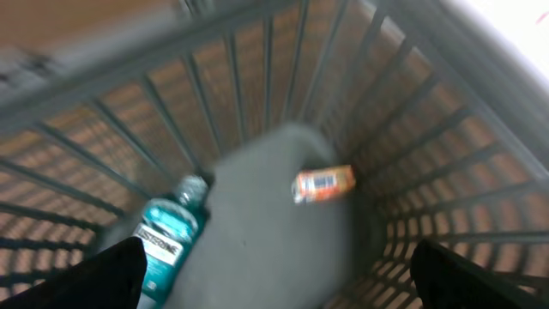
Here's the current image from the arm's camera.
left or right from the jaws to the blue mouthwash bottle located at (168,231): left
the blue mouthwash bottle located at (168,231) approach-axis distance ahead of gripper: 19 cm
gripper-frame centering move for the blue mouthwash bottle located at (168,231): left by 13 cm and down by 15 cm
